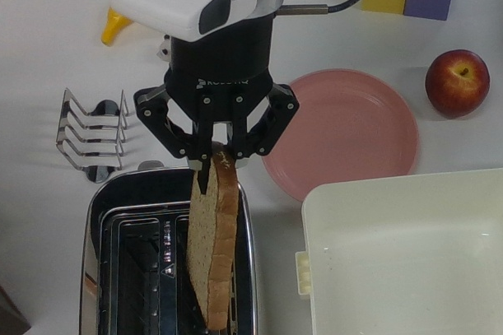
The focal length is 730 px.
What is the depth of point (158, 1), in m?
0.46
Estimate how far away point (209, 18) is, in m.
0.47
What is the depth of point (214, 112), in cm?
58.1
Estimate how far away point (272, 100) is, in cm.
59.9
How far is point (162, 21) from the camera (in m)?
0.46
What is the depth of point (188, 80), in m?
0.56
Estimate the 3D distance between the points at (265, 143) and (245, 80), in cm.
8.3
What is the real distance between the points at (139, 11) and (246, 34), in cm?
8.4
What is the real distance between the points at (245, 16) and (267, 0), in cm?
2.2
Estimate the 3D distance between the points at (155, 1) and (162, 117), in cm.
13.3
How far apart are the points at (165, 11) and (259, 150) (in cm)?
18.5
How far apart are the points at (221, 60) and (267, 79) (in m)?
0.06
